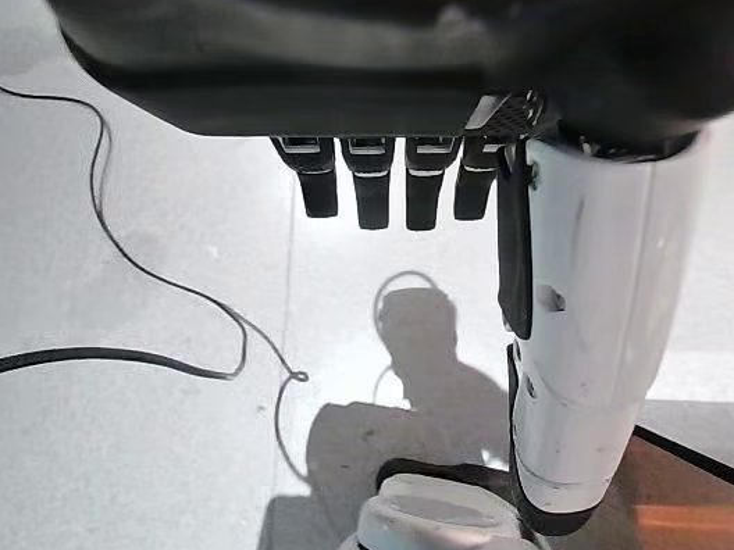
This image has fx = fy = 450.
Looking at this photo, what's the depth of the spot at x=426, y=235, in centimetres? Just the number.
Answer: 59.6
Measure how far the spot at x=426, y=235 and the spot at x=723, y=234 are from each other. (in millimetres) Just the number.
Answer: 387
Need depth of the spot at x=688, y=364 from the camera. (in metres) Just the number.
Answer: 0.523
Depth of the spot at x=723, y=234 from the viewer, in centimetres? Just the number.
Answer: 55.4
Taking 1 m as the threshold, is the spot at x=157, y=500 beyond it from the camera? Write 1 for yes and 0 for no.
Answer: 0
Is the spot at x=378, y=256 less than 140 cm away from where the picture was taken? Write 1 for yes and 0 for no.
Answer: 1
